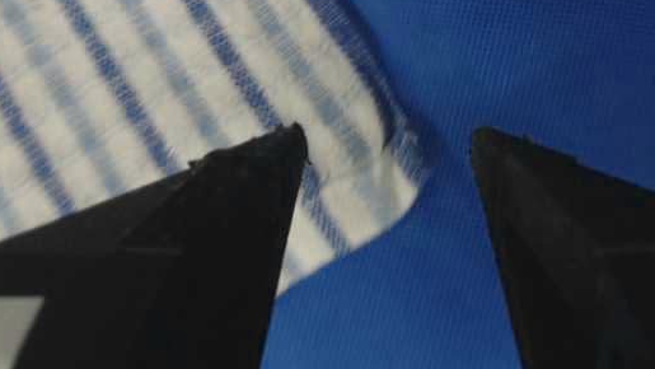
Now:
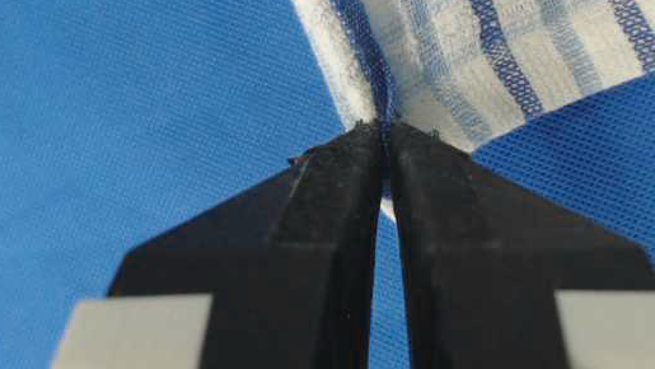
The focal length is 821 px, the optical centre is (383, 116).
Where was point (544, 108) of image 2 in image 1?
out of view
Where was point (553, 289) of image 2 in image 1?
on the gripper
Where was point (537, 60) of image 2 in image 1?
out of view
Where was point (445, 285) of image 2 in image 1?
on the gripper
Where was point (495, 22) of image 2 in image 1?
out of view
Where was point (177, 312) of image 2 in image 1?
on the gripper
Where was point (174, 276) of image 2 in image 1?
on the gripper
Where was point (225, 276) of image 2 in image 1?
on the gripper
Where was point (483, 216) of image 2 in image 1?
on the gripper
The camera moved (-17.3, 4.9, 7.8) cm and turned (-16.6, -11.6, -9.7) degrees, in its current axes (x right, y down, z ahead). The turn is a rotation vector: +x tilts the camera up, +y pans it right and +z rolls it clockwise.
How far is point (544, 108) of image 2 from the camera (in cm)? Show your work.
In image 1: out of view, so can't triangulate
Depth by eye ~ 17.0 cm
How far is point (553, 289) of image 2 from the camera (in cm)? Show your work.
In image 1: it moves with the camera, so can't triangulate
Depth by eye ~ 7.9 cm
